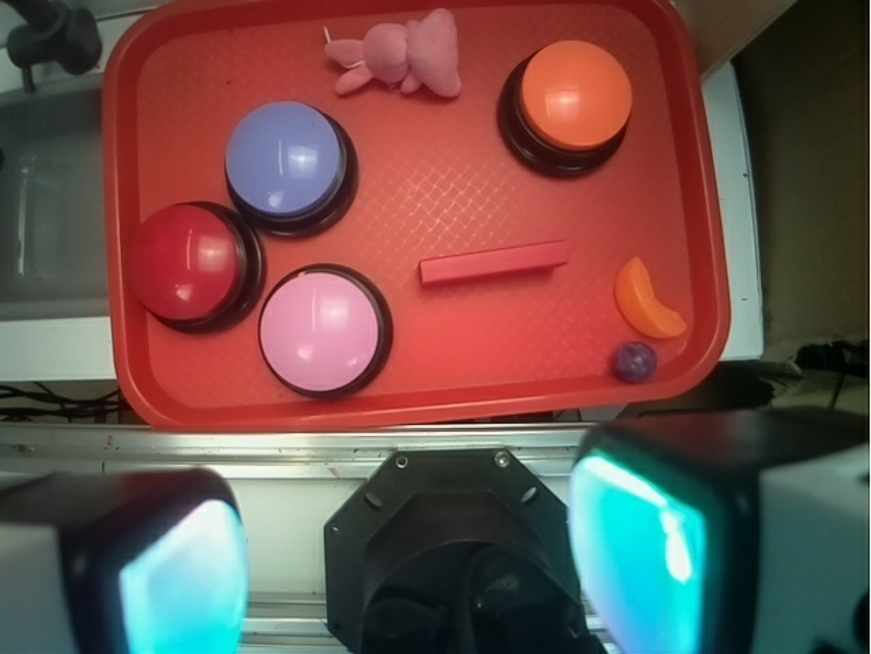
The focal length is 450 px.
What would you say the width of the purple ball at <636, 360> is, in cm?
2.6
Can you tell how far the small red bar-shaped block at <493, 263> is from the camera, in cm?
27.2
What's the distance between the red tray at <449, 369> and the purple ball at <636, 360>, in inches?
4.7
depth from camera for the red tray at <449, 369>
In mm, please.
298
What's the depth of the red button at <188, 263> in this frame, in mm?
266
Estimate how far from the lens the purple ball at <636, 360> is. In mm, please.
281
